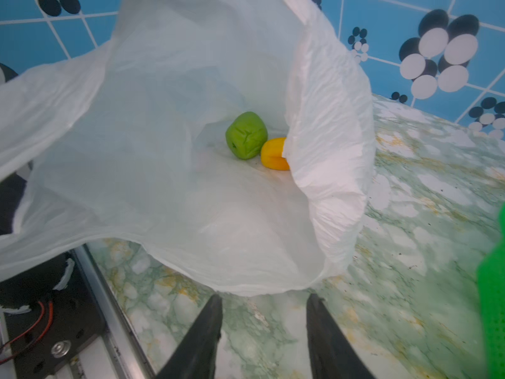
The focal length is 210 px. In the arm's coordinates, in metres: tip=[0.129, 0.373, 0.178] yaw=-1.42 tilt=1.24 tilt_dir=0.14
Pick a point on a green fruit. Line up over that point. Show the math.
Green fruit: at (246, 135)
Spot straight below the gripper: (258, 359)
Error right in the picture ≈ -0.020 m
Error up in the picture ≈ 0.278 m
Picture right, in the arm's axes = (cos(yaw), sin(yaw)) = (cos(-1.42), sin(-1.42)) = (0.150, -0.989)
Picture up, in the arm's axes = (-sin(yaw), cos(yaw)) = (0.989, 0.150)
Move = error right × picture right + error up × picture up = -0.020 × (0.150, -0.989) + 0.278 × (0.989, 0.150) = (0.272, 0.061) m
Target = tip + move = (0.129, 0.373) + (0.272, 0.061) = (0.401, 0.434) m
Length of the move = √(0.272² + 0.061²) = 0.279 m
Lined up before moving (within 0.02 m)? 0.279 ≥ 0.02, so no
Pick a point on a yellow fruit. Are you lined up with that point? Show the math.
Yellow fruit: at (274, 154)
Spot straight below the gripper: (258, 359)
Error right in the picture ≈ 0.027 m
Error up in the picture ≈ 0.259 m
Picture right, in the arm's axes = (cos(yaw), sin(yaw)) = (cos(-1.42), sin(-1.42)) = (0.150, -0.989)
Picture up, in the arm's axes = (-sin(yaw), cos(yaw)) = (0.989, 0.150)
Move = error right × picture right + error up × picture up = 0.027 × (0.150, -0.989) + 0.259 × (0.989, 0.150) = (0.260, 0.012) m
Target = tip + move = (0.129, 0.373) + (0.260, 0.012) = (0.389, 0.385) m
Length of the move = √(0.260² + 0.012²) = 0.260 m
Lined up (within 0.02 m)? 0.260 ≥ 0.02, so no
